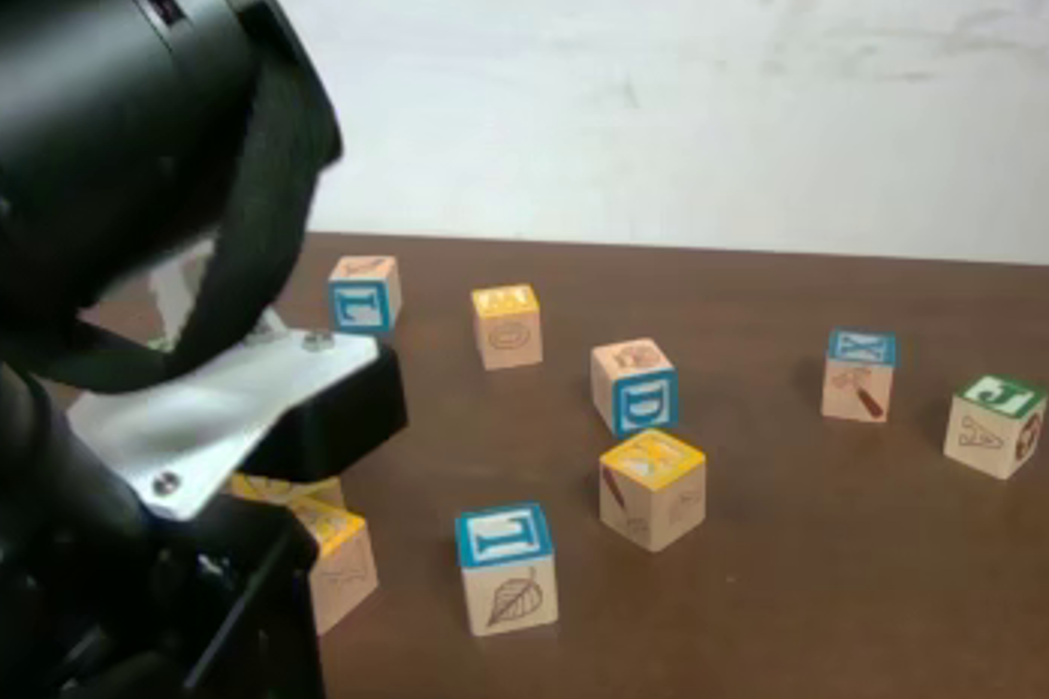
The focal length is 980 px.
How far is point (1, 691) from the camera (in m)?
0.167
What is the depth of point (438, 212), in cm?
63.2
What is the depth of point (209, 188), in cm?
15.2
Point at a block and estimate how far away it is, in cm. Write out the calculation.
Pixel: (655, 465)
Opposite edges: (651, 432), (651, 549)
Size in the image = 549 - 432 = 117 px
Actual size ~ 4.5 cm
Distance = focal length * actual size / size in the image = 980 * 4.5 / 117 = 37.7 cm
